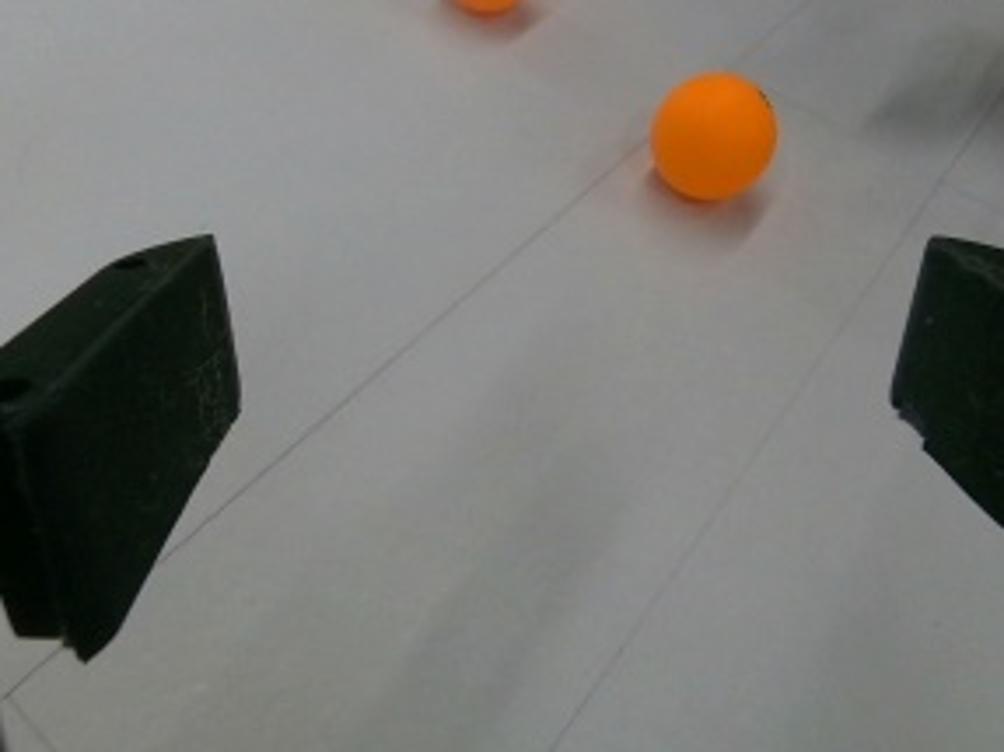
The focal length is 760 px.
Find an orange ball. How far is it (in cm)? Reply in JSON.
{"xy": [715, 127], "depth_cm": 23.1}
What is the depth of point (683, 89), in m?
0.240
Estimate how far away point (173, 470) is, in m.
0.083
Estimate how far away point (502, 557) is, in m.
0.181
